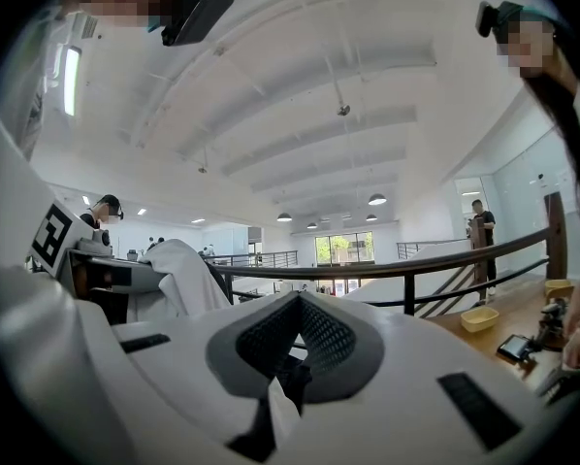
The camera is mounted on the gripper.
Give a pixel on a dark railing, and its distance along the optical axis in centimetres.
<424, 265>, 67 cm
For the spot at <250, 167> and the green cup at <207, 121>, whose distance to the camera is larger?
not in frame
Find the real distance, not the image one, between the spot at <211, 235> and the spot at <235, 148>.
386 cm
